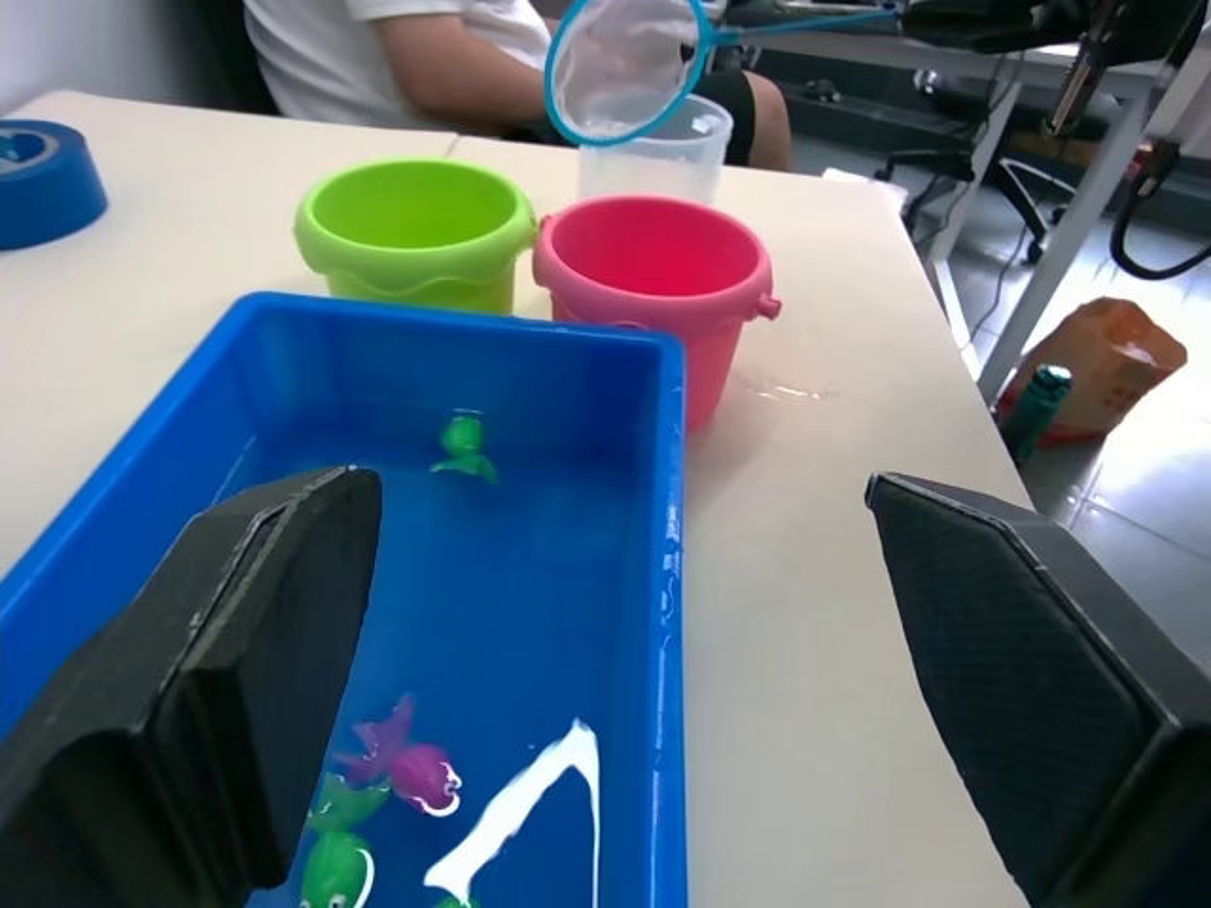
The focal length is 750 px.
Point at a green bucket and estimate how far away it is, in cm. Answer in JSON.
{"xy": [398, 231], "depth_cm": 41.6}
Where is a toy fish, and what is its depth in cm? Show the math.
Pixel: (422, 776)
Edge pixels: (371, 723), (425, 812)
Apparent size = √((425 − 371)² + (812 − 723)²) = 104 px
Physical size ≈ 3.4 cm
Depth = focal length × physical size ÷ apparent size = 750 × 3.4 ÷ 104 = 24.5 cm
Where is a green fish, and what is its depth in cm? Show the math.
Pixel: (464, 434)
Edge pixels: (464, 472), (475, 418)
Apparent size = √((475 − 464)² + (472 − 418)²) = 55 px
Physical size ≈ 2.5 cm
Depth = focal length × physical size ÷ apparent size = 750 × 2.5 ÷ 55 = 34.1 cm
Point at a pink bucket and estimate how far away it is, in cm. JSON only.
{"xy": [674, 265], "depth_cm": 40.8}
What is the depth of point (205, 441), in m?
0.29
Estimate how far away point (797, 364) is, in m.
0.46
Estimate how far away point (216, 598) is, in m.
0.06
